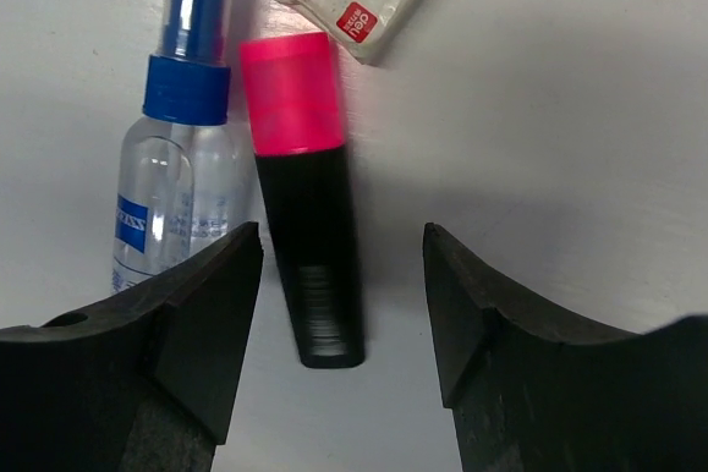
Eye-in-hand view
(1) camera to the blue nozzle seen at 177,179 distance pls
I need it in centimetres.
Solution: 13.0 centimetres
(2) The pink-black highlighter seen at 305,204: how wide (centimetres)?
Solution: 2.6 centimetres
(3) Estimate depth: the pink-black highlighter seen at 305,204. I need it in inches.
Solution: 5.4 inches
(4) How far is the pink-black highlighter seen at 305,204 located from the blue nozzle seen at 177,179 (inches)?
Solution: 1.4 inches
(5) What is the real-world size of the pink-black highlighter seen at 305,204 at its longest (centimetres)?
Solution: 10.2 centimetres
